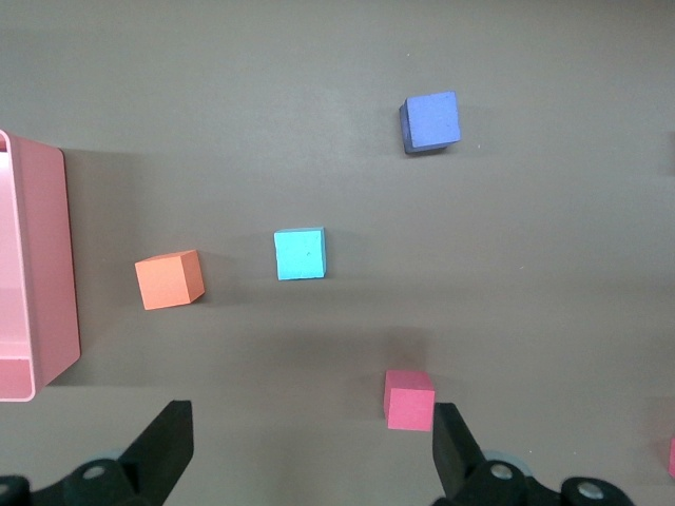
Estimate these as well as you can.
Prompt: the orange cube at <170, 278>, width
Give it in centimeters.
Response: The orange cube at <170, 278>: about 7.6 cm.

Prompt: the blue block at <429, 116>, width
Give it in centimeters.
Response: The blue block at <429, 116>: about 6.6 cm.

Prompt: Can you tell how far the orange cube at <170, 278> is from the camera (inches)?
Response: It's roughly 20.2 in from the lens.

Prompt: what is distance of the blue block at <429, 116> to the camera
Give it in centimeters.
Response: 48.7 cm.

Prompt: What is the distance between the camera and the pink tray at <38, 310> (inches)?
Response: It's 19.5 in away.

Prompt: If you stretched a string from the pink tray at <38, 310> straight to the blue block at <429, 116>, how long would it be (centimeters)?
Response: Straight line: 53.1 cm.

